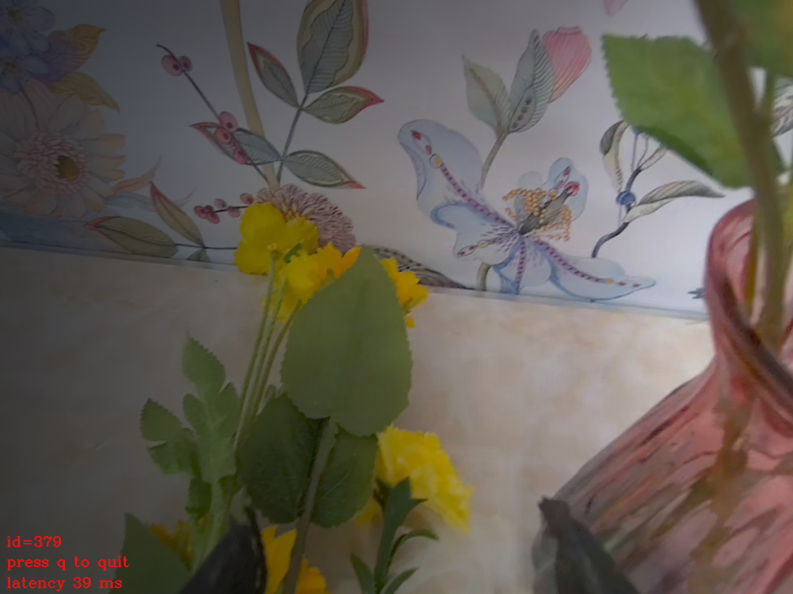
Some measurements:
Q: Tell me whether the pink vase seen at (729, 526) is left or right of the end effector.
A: Right
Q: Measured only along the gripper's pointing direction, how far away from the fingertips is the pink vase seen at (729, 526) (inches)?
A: 2.5 in
